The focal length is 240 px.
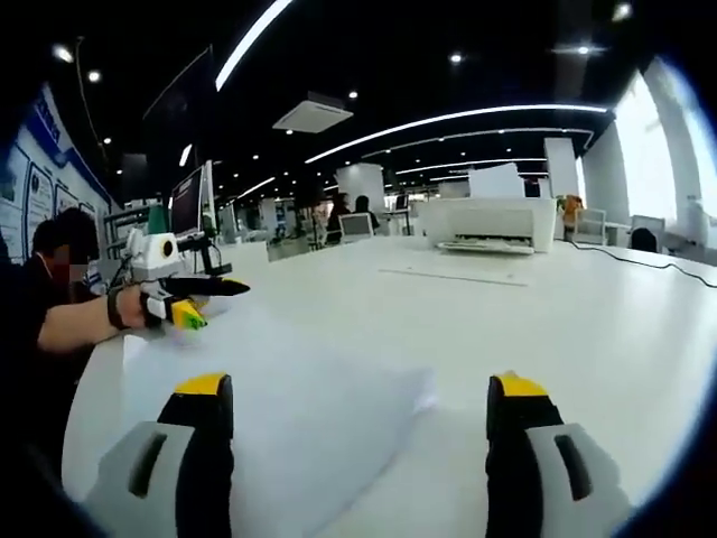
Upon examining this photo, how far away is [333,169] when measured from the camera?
5.34 metres

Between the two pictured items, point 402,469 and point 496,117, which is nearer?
point 402,469

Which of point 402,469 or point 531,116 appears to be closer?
point 402,469

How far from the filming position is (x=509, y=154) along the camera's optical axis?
473.2cm

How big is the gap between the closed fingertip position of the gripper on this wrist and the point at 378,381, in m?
0.04

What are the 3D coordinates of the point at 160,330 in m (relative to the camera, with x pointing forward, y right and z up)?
(0.258, -0.304, -0.089)

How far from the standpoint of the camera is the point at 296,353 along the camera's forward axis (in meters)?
0.21

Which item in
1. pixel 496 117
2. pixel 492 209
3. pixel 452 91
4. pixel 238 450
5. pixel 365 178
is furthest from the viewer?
pixel 365 178

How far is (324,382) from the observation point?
162mm

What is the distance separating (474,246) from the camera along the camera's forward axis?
570mm

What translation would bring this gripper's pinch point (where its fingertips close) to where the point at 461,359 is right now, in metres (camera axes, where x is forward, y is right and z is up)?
(0.041, 0.071, -0.015)

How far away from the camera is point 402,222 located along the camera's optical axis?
152.90 inches

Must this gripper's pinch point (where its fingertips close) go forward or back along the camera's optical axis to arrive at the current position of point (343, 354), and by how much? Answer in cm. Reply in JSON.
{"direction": "forward", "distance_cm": 7.2}

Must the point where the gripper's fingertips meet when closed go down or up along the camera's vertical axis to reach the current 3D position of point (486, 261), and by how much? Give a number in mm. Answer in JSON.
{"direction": "up", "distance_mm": 79}

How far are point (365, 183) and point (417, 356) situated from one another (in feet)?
19.05

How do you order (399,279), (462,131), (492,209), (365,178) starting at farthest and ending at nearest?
(365,178) > (462,131) > (492,209) > (399,279)

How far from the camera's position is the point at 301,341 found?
23.1 centimetres

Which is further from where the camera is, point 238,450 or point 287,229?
point 287,229

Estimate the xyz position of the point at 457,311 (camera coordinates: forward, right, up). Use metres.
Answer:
(0.262, 0.117, -0.047)

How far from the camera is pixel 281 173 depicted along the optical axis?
4993 millimetres

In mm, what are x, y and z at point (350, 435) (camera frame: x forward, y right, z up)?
(110, -5, -93)

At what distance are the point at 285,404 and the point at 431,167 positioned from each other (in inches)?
241.49

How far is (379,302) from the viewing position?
1.055ft

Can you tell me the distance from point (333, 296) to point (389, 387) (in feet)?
0.75

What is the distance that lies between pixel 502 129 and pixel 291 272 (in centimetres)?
548.4

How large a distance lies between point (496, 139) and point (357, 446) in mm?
6348

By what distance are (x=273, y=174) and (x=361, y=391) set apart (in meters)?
5.74
